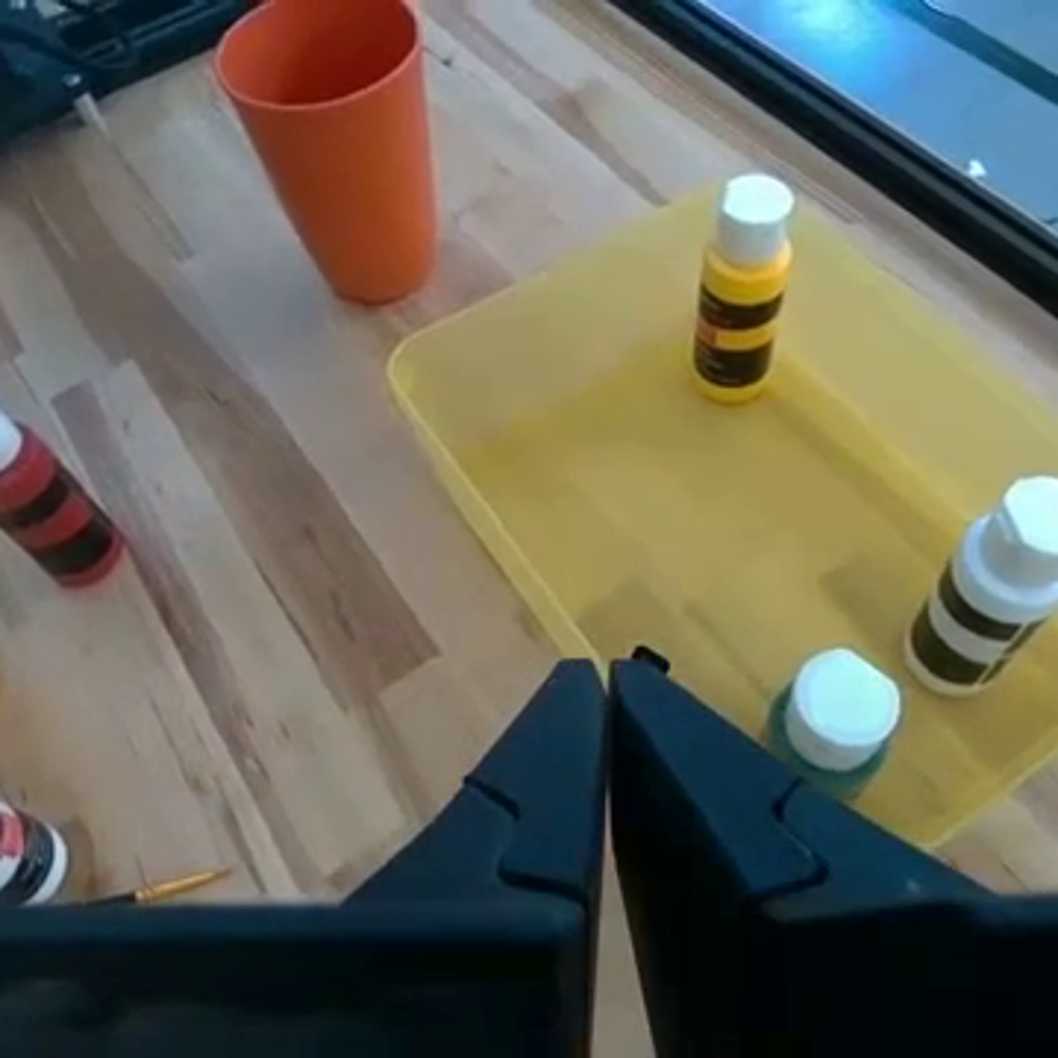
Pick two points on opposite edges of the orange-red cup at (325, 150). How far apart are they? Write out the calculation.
Actual size ≈ 7.0 cm
Edges: (261, 156), (428, 143)
Apparent size = √((428 - 261)² + (156 - 143)²) = 168 px
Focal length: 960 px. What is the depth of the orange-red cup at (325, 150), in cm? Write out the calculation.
Depth = focal length × actual size / apparent size = 960 × 7.0 / 168 = 40.0 cm
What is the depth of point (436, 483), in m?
0.42
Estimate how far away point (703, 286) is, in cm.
38.4
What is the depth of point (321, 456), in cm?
43.3
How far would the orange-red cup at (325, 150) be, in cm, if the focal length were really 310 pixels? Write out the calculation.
Depth = focal length × actual size / apparent size = 310 × 7.0 / 168 = 12.9 cm
